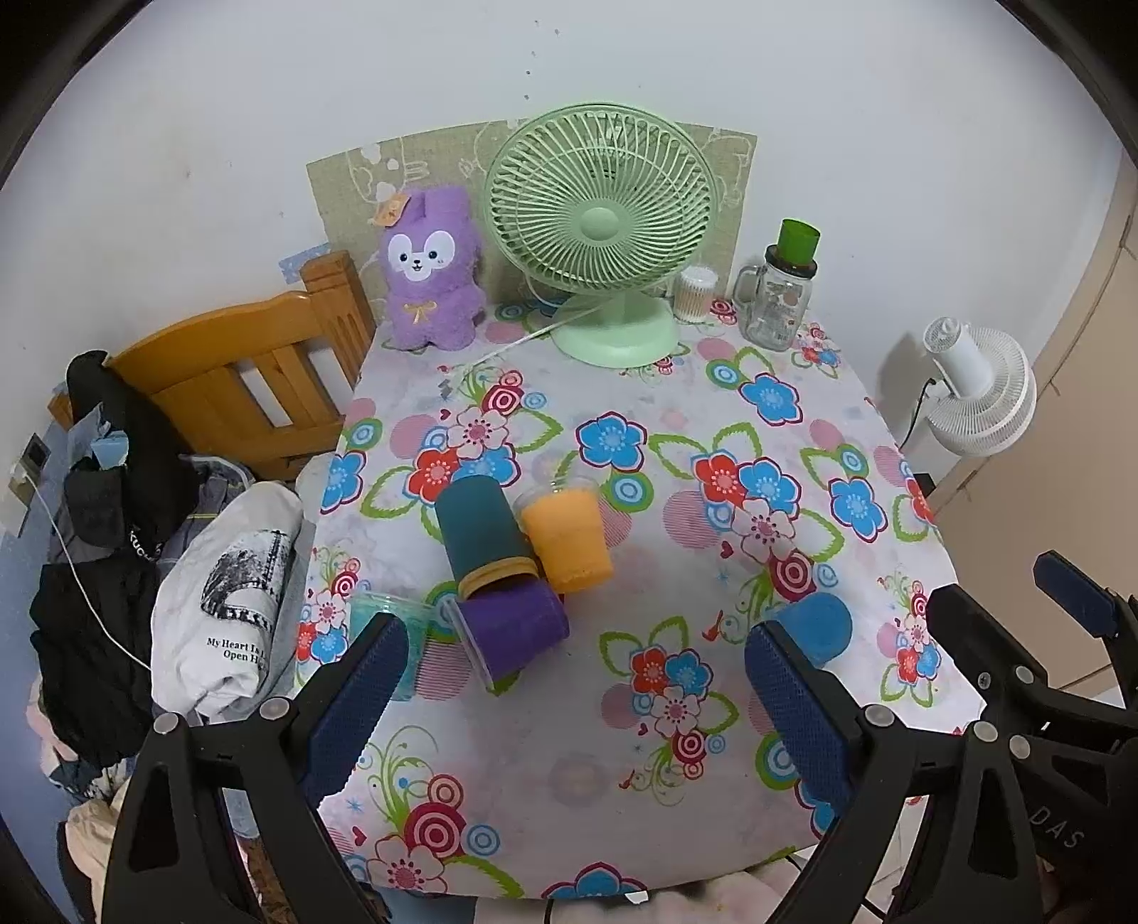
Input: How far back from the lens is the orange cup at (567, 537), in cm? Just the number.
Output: 34.1
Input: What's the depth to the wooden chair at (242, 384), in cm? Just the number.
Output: 63.0
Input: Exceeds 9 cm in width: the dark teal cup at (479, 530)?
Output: nope
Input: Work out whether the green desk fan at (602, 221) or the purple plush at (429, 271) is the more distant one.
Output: purple plush
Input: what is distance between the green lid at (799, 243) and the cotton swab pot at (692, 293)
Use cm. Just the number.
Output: 17.3
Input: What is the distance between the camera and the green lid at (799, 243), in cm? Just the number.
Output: 42.4
